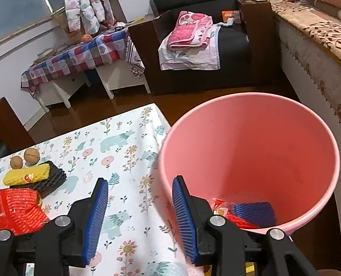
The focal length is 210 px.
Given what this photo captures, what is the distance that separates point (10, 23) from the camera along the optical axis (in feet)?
4.479

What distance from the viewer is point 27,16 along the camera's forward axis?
5.076ft

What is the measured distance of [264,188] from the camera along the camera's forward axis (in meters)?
0.367

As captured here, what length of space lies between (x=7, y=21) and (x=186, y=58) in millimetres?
1857

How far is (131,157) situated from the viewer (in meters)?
0.318

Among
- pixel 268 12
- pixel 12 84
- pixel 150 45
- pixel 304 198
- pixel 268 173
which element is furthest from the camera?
pixel 12 84

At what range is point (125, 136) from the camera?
36.2 cm

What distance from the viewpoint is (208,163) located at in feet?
1.133

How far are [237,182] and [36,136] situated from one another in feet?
5.927

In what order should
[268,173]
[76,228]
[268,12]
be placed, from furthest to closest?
[268,12] → [268,173] → [76,228]

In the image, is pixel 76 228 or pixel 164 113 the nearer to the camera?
pixel 76 228

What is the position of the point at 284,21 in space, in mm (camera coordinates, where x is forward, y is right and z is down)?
(809, 613, -574)

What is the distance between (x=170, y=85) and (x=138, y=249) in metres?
1.289

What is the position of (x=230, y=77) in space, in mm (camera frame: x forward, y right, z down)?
(1222, 387, -372)

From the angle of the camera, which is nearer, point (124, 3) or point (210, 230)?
point (210, 230)

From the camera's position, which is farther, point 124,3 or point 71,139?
point 124,3

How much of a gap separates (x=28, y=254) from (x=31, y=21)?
8.279ft

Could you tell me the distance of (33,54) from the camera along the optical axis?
68.03 inches

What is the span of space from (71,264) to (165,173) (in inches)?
6.57

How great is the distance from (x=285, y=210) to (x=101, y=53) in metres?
1.438

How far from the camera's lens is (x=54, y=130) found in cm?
157.4

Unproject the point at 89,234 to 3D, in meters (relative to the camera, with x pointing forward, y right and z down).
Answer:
(0.072, -0.031, 0.040)

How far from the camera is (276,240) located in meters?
0.068
